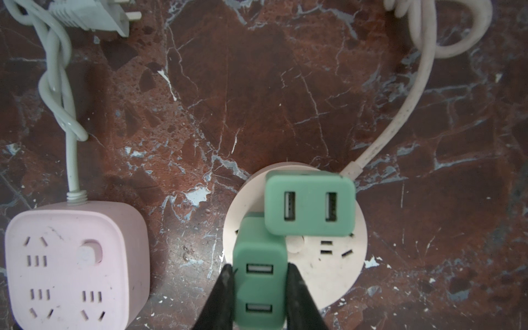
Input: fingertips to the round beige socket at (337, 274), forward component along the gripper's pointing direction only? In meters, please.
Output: 0.020
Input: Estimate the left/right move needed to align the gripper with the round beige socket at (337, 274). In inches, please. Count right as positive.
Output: 2.2
